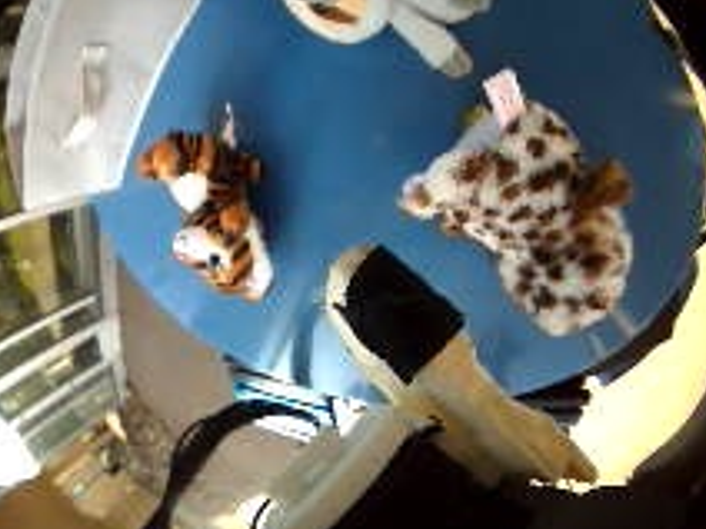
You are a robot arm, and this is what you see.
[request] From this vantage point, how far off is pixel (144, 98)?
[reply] The distance from the camera to pixel (144, 98) is 8.3 in.
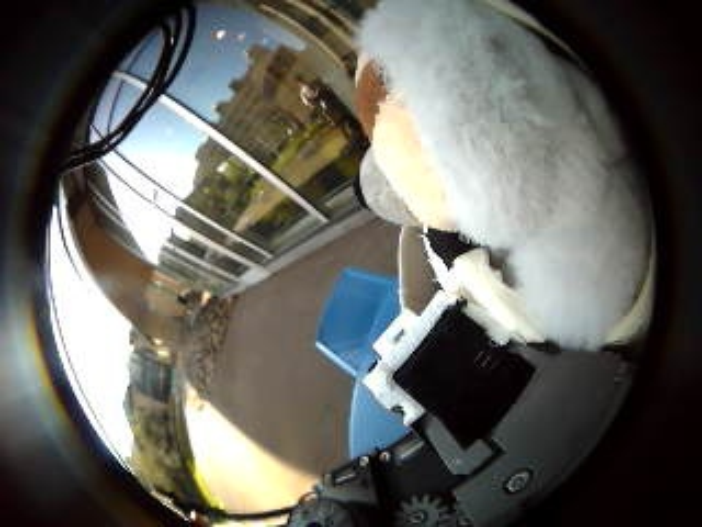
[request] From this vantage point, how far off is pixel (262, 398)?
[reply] The distance from the camera to pixel (262, 398) is 56.0 in.
